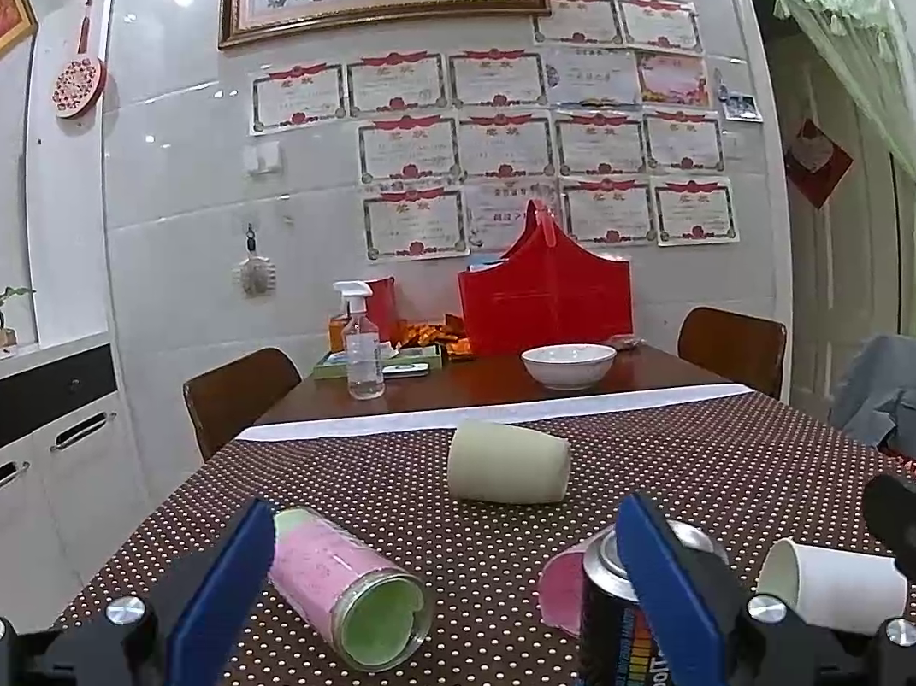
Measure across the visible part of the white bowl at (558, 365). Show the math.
Real size ≈ 14.8 cm
Edges: (525, 366), (610, 366)
Size in the image = 610 − 525 = 85 px
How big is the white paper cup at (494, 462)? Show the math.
Real size ≈ 11.3 cm
Edges: (448, 457), (568, 471)
Size in the image = √((568 − 448)² + (471 − 457)²) = 121 px
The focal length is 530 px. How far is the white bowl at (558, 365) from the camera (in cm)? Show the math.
Depth = focal length × real size ÷ size in the image = 530 × 14.8 ÷ 85 = 92.3 cm
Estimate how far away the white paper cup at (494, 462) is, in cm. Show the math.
Depth = focal length × real size ÷ size in the image = 530 × 11.3 ÷ 121 = 49.5 cm
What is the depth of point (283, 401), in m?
0.984
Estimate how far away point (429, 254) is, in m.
1.417
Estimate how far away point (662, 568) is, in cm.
9.1
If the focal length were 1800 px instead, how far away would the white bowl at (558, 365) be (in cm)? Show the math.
Depth = focal length × real size ÷ size in the image = 1800 × 14.8 ÷ 85 = 313.4 cm
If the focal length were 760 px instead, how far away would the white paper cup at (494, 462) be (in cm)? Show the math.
Depth = focal length × real size ÷ size in the image = 760 × 11.3 ÷ 121 = 71.0 cm
